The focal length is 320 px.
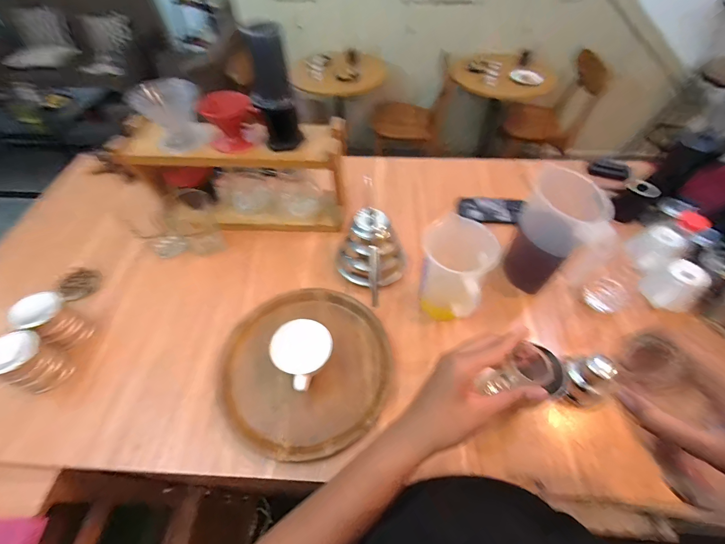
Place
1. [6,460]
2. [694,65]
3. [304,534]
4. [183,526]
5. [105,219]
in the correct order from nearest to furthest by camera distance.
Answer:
[304,534] → [6,460] → [105,219] → [183,526] → [694,65]

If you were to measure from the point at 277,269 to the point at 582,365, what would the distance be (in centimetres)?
58.6

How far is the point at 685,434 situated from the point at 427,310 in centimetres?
36.2

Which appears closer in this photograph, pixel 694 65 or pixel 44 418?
pixel 44 418

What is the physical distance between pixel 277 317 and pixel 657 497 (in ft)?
2.040

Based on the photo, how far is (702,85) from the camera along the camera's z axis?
1.746 metres

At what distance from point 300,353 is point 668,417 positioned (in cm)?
42.2

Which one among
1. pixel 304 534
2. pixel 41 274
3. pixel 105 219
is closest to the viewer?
pixel 304 534

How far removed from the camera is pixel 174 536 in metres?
0.813

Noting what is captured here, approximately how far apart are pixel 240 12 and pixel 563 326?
8.415 ft

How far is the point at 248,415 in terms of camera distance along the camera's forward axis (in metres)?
0.509

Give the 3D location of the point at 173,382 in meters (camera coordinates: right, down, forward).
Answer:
(-0.325, 0.190, 0.556)

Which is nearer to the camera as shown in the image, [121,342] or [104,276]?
[121,342]

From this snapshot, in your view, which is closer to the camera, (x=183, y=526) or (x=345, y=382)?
(x=345, y=382)

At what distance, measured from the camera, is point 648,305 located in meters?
0.605

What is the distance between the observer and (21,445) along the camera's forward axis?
497 millimetres

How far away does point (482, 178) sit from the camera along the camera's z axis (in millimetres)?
882

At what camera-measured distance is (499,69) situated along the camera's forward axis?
1.817m

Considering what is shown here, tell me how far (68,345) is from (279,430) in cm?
40.9

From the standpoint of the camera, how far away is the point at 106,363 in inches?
22.93

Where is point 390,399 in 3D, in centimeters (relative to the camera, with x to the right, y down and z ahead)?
(4.6, 20.5, 51.8)

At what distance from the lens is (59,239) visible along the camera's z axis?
72.7 cm

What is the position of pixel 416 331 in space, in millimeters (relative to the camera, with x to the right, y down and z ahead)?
(99, 108, 586)
